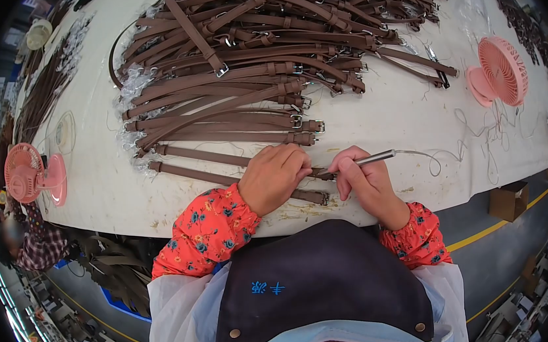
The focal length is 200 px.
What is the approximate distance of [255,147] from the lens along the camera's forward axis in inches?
13.11

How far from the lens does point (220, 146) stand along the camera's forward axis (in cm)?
33.8

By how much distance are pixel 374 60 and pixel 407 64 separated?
0.07 m

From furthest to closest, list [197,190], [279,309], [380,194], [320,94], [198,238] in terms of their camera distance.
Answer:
[197,190] → [320,94] → [198,238] → [380,194] → [279,309]

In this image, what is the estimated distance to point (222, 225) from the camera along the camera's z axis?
26.7 cm

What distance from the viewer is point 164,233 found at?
0.35 meters

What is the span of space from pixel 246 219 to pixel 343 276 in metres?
0.15

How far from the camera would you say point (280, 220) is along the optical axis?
0.33 meters

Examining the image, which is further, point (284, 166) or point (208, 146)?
point (208, 146)

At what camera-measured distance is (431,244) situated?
9.50 inches

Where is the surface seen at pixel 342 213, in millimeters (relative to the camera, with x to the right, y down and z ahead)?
(115, 73, 323)

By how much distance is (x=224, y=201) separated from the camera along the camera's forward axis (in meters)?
0.28

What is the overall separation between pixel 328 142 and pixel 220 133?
0.18 meters

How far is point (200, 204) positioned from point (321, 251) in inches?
7.39

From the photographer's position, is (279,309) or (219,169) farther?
(219,169)

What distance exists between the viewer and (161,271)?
26.4 cm

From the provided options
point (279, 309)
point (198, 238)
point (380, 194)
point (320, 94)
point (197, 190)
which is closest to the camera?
point (279, 309)

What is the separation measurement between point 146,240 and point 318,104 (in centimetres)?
60.9

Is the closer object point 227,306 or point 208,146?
point 227,306

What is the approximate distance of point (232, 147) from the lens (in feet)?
1.10

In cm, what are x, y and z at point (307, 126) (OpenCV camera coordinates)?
(5.4, -7.0, 31.1)

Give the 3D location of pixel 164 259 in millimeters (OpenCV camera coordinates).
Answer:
(-184, 147, 276)

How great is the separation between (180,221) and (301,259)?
20.6 cm
